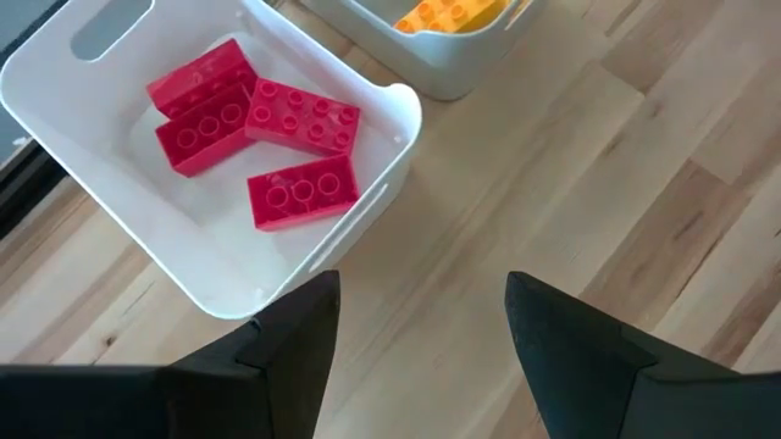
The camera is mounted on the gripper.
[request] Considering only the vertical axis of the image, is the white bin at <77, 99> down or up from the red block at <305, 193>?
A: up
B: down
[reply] A
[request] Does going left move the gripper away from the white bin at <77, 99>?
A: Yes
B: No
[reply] B
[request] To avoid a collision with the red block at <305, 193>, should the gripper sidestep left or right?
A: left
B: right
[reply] B
